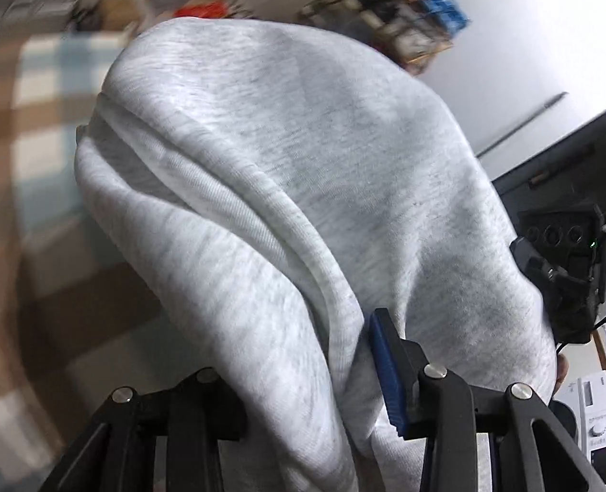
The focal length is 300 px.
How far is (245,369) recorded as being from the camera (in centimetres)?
6.7

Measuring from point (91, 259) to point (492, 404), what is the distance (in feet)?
0.73

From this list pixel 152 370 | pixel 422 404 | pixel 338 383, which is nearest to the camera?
pixel 422 404

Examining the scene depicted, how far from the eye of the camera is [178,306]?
0.07 metres

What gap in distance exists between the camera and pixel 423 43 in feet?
2.91

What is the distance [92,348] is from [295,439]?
0.14 meters

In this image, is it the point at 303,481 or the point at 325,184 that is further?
the point at 325,184

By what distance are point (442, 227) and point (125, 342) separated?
0.628 feet

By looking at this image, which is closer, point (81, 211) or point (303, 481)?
point (303, 481)

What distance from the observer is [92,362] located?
0.13m

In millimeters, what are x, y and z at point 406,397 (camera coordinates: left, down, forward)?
(-27, 40, 68)

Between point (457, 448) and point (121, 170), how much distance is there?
0.411 feet

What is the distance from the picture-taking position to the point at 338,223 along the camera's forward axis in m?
0.12

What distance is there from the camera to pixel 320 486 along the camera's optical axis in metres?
0.07

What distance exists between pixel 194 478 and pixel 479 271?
0.13 m

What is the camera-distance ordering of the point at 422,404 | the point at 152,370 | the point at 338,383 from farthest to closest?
the point at 152,370, the point at 338,383, the point at 422,404

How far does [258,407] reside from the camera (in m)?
0.07

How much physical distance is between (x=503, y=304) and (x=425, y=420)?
8.1 centimetres

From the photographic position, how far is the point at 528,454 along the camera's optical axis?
0.04 metres

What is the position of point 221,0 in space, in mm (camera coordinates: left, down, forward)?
(473, -1330, 1154)

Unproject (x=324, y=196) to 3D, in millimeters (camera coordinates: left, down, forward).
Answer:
(-9, -21, 124)

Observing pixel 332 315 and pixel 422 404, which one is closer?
pixel 422 404

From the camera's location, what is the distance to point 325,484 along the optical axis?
0.224 ft
